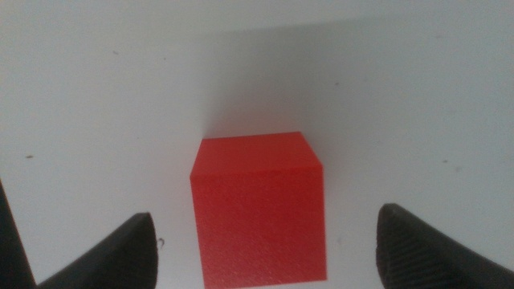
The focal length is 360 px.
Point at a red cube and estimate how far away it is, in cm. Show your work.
Pixel: (258, 172)
Edges: (195, 215), (323, 205)
Size in pixels = √((323 − 195)² + (215 − 205)²) = 128 px
Real size ≈ 4.5 cm
Depth = focal length × real size ÷ size in pixels = 360 × 4.5 ÷ 128 = 12.7 cm
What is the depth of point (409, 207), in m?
0.189
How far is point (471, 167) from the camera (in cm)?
18.5
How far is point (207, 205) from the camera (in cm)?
12.7
